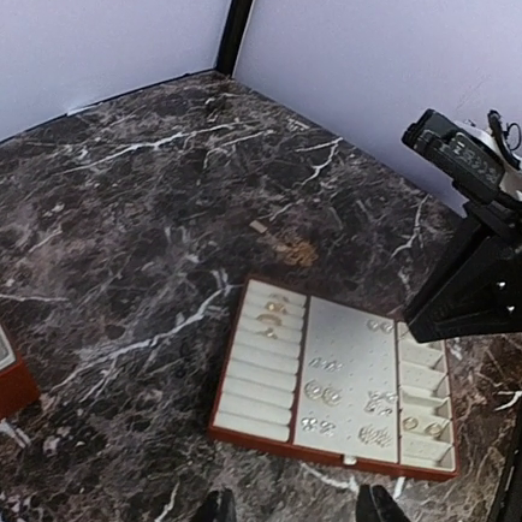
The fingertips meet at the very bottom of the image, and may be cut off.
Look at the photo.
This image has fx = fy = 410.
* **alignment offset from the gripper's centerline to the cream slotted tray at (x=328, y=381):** 30 mm to the right; 119 mm down
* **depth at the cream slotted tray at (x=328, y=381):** 332 mm
